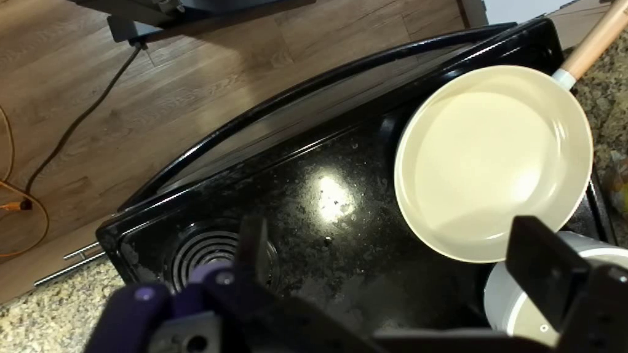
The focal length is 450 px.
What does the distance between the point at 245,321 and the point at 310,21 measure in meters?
1.452

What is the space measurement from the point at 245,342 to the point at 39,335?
0.847 metres

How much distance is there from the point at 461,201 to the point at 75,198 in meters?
1.324

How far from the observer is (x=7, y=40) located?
1.394 metres

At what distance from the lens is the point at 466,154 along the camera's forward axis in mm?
688

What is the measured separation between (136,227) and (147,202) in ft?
0.141

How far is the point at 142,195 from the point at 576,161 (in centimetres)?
64.8

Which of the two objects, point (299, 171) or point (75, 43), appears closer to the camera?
point (299, 171)

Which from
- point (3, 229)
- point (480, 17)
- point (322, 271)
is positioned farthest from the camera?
point (3, 229)

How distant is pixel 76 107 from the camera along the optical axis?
145.6cm

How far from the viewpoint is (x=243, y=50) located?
145.4 cm

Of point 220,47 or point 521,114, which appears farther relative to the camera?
point 220,47

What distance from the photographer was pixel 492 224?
709 mm

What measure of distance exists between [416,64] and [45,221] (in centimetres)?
139.3

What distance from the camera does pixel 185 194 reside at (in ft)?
2.206

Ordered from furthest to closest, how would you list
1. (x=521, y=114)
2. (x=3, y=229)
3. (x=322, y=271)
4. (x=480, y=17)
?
(x=3, y=229)
(x=480, y=17)
(x=322, y=271)
(x=521, y=114)

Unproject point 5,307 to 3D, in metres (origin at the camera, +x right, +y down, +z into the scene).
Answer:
(-0.523, 0.223, 0.749)

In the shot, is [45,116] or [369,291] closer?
[369,291]

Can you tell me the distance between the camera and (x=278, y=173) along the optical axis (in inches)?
26.84

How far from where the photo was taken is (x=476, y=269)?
748 millimetres

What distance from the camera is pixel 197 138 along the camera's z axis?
1.506 metres

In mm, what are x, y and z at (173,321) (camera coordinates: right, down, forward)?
(-33, 35, 105)

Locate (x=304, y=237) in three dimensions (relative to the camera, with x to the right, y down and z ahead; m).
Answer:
(-0.015, 0.096, 0.710)
